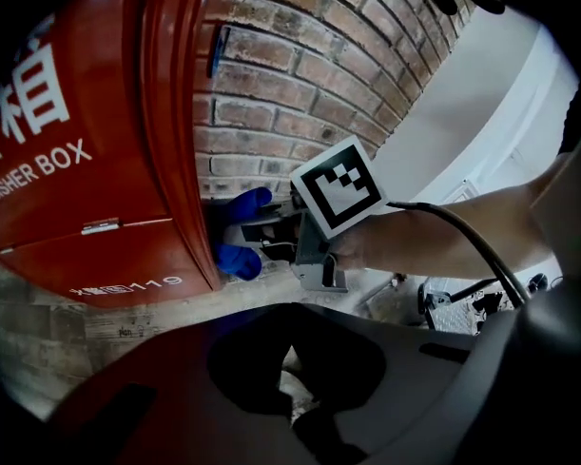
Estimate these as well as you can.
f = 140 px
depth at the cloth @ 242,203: 7 inches
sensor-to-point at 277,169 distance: 14 inches
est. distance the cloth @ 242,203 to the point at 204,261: 3 inches
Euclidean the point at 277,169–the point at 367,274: 21 inches
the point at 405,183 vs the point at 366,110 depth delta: 4 inches
